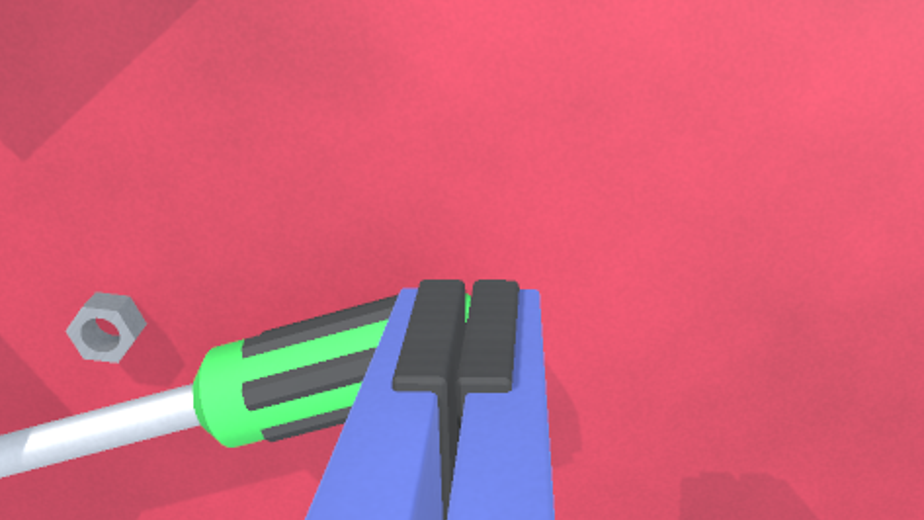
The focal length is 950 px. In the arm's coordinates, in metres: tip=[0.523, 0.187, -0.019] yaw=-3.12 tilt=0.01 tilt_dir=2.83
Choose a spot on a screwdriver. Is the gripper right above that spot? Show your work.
Screwdriver: at (221, 397)
Spot straight below the gripper: (487, 246)
Error right in the image ~ -0.040 m
Error up in the image ~ -0.017 m
Image right, in the arm's axes = (cos(yaw), sin(yaw)) = (cos(-3.12), sin(-3.12)) = (-1.000, -0.022)
Image up, in the arm's axes = (-sin(yaw), cos(yaw)) = (0.022, -1.000)
Move = error right * image right + error up * image up = -0.040 * (-1.000, -0.022) + (-0.017) * (0.022, -1.000) = (0.040, 0.018) m
Goal = tip + move = (0.523, 0.187) + (0.040, 0.018) = (0.563, 0.205) m
Length of the move = sqrt(0.040**2 + 0.018**2) = 0.044 m
Lined up (within 0.02 m)? 0.044 >= 0.02, so no
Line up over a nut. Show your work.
Nut: at (96, 337)
Spot straight below the gripper: (487, 246)
Error right in the image ~ -0.064 m
Error up in the image ~ -0.015 m
Image right, in the arm's axes = (cos(yaw), sin(yaw)) = (cos(-3.12), sin(-3.12)) = (-1.000, -0.022)
Image up, in the arm's axes = (-sin(yaw), cos(yaw)) = (0.022, -1.000)
Move = error right * image right + error up * image up = -0.064 * (-1.000, -0.022) + (-0.015) * (0.022, -1.000) = (0.064, 0.016) m
Goal = tip + move = (0.523, 0.187) + (0.064, 0.016) = (0.587, 0.203) m
Length of the move = sqrt(0.064**2 + 0.016**2) = 0.066 m
Lined up already (within 0.02 m)? 0.066 >= 0.02, so no
